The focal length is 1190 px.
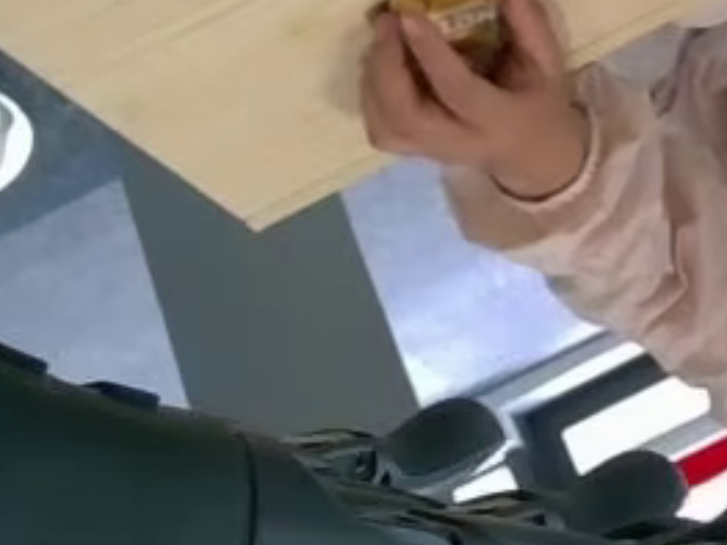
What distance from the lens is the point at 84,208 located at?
208.0 centimetres

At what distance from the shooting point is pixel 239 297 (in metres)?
1.25

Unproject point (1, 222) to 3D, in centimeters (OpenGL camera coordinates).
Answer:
(-55.1, 8.3, -203.0)

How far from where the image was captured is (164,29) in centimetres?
50.6

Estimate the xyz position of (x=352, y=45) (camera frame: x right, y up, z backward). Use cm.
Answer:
(-0.3, 10.5, -56.0)

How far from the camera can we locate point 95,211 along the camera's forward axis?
6.869 ft

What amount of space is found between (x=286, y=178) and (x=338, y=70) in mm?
88

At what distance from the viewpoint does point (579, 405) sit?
4166 millimetres

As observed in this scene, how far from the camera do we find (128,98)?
538mm

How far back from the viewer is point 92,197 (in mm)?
2056

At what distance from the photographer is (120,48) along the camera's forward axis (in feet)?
1.67

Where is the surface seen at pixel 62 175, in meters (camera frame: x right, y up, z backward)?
(-0.451, 0.154, -1.977)

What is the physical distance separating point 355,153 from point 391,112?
0.09 meters

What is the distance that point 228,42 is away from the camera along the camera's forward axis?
529 mm
